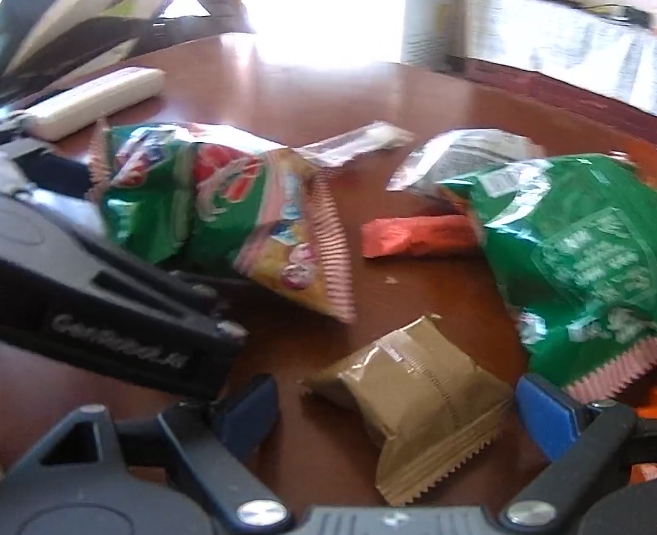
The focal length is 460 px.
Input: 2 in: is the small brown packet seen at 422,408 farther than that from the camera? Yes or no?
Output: yes
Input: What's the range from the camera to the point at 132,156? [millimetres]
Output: 184 mm from the camera.
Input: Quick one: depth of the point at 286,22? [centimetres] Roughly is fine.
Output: Estimated at 219 cm.
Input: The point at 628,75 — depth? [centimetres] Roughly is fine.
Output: Approximately 142 cm.
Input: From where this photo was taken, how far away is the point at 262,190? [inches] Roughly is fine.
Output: That's 8 in.
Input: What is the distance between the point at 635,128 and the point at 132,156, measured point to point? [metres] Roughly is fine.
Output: I'd say 1.99 m.
